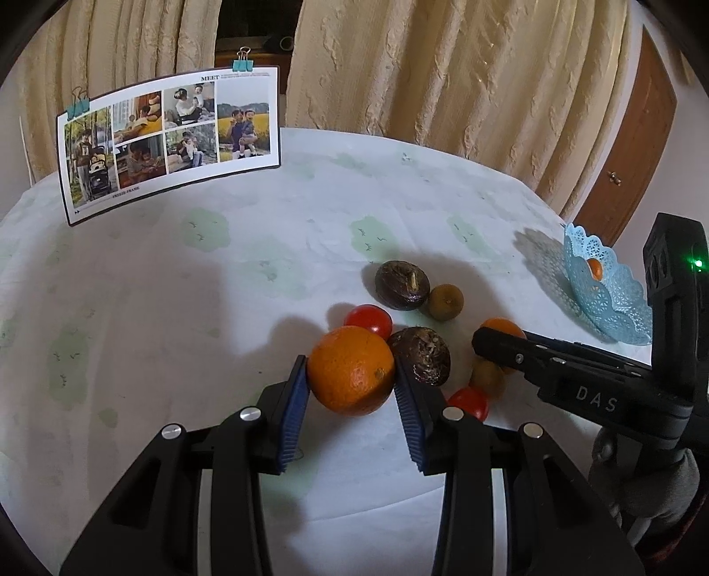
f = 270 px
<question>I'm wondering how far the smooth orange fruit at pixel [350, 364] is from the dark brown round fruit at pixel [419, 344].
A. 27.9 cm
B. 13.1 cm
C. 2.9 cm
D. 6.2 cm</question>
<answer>D</answer>
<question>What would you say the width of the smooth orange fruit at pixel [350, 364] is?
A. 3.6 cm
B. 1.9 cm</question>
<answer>A</answer>
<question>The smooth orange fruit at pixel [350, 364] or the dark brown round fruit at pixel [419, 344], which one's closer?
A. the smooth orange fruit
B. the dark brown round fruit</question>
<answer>A</answer>
